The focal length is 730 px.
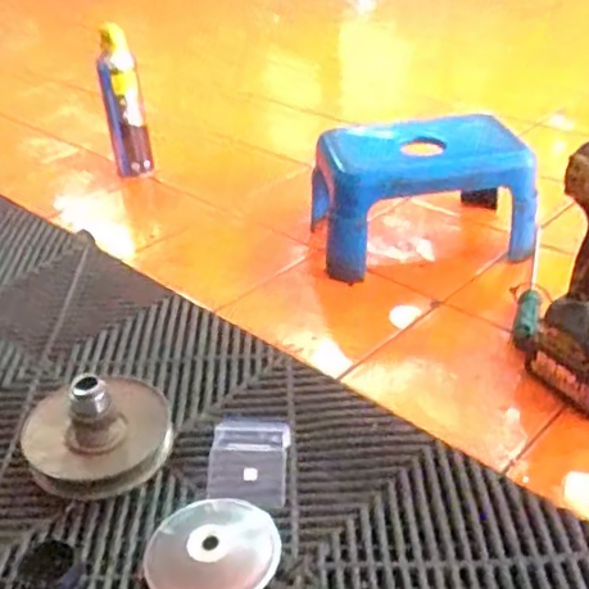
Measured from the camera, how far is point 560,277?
100.7 centimetres

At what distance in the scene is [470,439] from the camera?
71.0cm

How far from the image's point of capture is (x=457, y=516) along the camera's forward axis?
63.4cm

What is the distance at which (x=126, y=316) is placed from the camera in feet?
2.98

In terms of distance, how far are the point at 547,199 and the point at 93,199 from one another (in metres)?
0.78

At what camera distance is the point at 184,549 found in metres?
0.59

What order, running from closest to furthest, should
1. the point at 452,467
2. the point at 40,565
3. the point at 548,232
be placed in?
the point at 40,565 < the point at 452,467 < the point at 548,232

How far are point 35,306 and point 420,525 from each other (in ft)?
1.89

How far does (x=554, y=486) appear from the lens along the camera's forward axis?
672 millimetres

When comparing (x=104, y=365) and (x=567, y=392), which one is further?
(x=104, y=365)

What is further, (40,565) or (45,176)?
(45,176)

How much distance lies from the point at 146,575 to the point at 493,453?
33.8 cm

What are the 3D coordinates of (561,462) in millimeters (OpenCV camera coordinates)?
(251, 158, 688)

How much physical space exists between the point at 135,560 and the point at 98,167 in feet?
2.88

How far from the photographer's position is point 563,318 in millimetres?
730

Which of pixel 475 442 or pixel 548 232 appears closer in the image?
pixel 475 442

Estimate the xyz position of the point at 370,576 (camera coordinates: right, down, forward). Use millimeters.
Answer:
(61, 229, 589)

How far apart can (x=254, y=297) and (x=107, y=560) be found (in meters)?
0.46

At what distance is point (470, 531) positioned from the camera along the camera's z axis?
621 millimetres

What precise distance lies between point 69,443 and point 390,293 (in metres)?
0.44

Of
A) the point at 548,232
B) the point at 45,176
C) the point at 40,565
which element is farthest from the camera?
the point at 45,176

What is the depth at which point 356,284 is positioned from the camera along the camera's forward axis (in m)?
0.95

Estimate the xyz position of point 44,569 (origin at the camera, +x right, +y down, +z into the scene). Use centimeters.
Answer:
(-20.9, 22.9, 60.0)
